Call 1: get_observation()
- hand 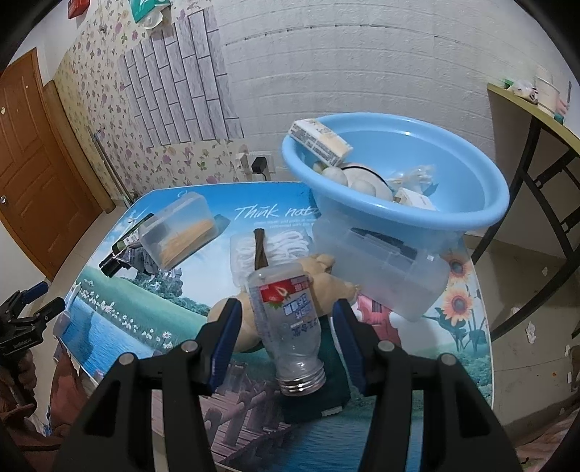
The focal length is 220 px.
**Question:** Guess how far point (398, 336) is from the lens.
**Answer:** 16.0 cm.

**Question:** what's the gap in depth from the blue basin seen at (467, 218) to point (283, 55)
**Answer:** 40.8 cm.

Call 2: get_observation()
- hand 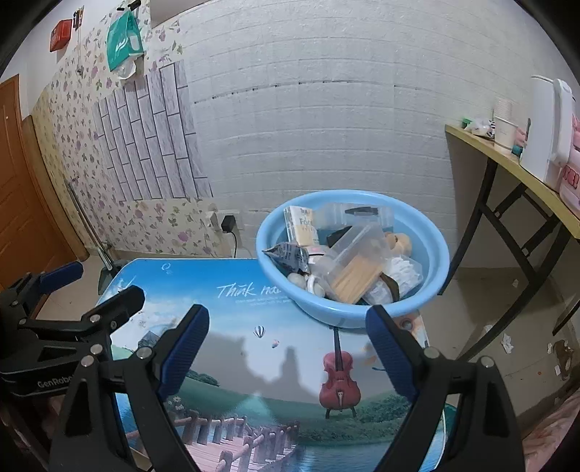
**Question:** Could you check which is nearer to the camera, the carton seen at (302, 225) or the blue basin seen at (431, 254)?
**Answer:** The blue basin.

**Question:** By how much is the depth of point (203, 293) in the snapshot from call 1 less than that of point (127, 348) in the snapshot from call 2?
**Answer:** 3.5 cm.

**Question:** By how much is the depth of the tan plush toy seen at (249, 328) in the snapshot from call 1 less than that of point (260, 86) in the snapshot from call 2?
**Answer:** 43.5 cm.

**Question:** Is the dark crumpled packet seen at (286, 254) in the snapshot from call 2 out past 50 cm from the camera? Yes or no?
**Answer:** No.

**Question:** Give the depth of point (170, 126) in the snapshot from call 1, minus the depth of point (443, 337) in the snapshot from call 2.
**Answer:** 14.3 cm.

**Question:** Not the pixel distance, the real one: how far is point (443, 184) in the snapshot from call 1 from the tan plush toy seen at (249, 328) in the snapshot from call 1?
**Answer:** 30.0 cm.

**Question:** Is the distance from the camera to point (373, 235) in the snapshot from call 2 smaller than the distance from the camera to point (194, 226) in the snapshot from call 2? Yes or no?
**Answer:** Yes.

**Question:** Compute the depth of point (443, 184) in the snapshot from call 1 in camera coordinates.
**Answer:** 24.7 cm.

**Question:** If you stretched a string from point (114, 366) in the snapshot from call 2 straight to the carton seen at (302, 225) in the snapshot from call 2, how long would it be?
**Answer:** 29.1 cm.

